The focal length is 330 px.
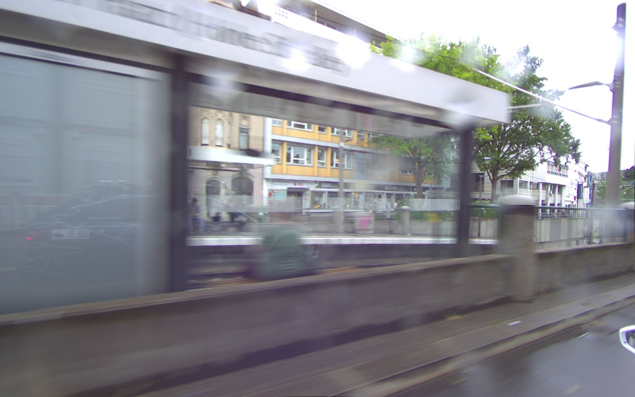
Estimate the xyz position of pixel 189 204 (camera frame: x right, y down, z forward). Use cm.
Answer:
(-110, 3, 273)

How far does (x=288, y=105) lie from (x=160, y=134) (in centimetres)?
124

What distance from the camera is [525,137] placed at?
3642cm

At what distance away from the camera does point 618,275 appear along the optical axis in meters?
6.36

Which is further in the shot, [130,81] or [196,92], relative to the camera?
[196,92]

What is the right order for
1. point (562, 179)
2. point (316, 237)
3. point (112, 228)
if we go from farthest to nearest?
point (562, 179), point (316, 237), point (112, 228)

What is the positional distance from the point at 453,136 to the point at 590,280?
3916mm

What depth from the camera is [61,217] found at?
231cm

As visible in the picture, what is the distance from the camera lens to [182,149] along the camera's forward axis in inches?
106

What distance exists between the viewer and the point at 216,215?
2.91 meters

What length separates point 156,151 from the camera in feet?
8.50

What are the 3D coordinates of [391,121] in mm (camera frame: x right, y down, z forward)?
(871, -929, 3952)

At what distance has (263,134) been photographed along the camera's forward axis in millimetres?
28864

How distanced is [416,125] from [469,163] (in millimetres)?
1035

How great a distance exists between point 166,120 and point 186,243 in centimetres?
100

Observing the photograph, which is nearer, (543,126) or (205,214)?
(205,214)

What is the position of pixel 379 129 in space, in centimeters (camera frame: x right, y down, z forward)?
(100, -116, 550)

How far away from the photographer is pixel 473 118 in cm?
466

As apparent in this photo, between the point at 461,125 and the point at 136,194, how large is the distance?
405 cm

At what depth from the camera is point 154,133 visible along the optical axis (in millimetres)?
2600

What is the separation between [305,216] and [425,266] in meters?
11.4

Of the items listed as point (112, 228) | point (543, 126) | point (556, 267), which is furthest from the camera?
point (543, 126)
